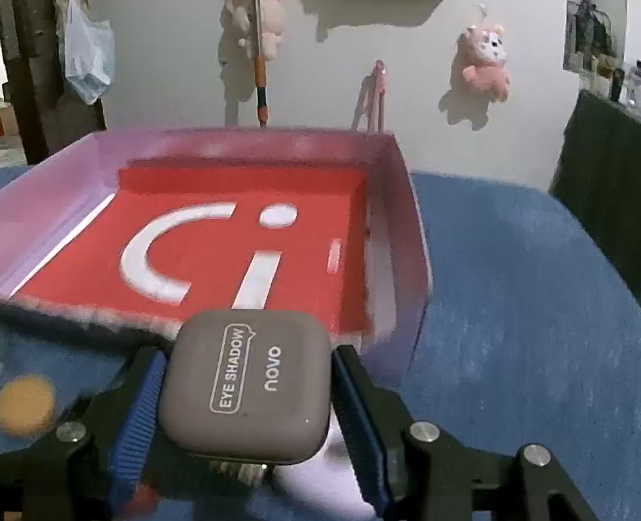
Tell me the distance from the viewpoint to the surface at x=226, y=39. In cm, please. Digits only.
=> 120.2
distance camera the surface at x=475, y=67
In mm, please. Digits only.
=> 1121
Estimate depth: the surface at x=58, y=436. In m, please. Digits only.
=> 0.063
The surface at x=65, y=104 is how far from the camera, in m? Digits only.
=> 0.864
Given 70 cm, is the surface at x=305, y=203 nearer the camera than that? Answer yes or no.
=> yes
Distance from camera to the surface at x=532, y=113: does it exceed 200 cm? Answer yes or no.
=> no
